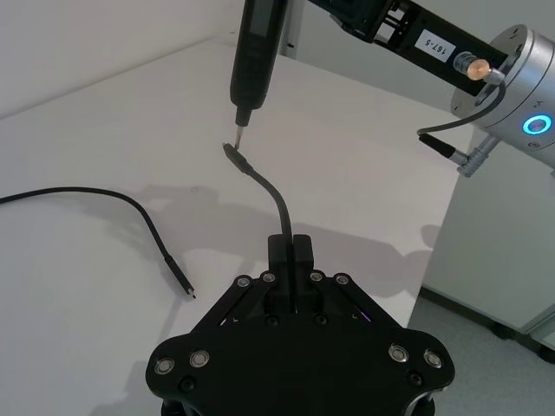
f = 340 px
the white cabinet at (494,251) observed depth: 858 mm
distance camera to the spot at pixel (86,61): 482 mm
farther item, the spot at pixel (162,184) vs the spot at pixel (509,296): The spot at pixel (509,296)
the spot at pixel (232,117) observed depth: 491 mm
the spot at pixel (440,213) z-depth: 393 mm
